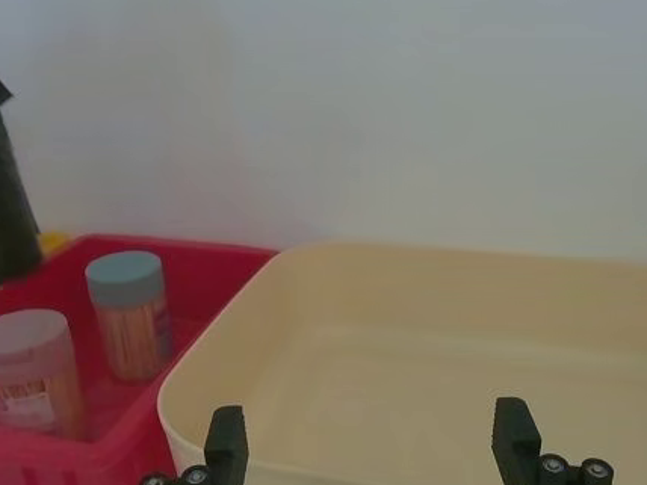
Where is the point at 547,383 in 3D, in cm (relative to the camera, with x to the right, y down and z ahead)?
(15.8, 9.9, 40.5)

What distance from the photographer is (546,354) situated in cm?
43.0

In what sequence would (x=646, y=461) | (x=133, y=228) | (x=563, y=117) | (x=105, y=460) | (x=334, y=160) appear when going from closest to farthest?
1. (x=105, y=460)
2. (x=646, y=461)
3. (x=563, y=117)
4. (x=334, y=160)
5. (x=133, y=228)

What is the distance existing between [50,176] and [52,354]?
0.269 meters

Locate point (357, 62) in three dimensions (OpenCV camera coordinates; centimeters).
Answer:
(2.4, -12.4, 42.2)

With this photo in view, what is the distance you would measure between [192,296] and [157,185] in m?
0.100

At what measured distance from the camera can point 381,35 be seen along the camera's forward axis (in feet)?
1.343

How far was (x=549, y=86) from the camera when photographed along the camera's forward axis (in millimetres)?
387

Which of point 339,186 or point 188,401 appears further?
point 339,186

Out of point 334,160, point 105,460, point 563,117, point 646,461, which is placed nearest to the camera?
point 105,460

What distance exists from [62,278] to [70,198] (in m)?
0.101

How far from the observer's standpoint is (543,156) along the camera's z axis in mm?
406

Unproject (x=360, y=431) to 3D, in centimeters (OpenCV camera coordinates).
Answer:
(2.4, 12.0, 36.9)

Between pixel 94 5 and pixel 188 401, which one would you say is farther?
pixel 94 5

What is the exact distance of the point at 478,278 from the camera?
1.443ft

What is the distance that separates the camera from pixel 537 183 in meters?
0.415

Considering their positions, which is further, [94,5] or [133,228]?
[133,228]

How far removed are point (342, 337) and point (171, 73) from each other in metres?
0.242

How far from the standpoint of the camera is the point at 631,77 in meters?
0.369

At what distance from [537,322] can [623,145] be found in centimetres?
13.7

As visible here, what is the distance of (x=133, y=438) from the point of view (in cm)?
28.0

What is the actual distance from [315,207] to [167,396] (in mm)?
231

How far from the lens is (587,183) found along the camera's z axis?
40.4 centimetres
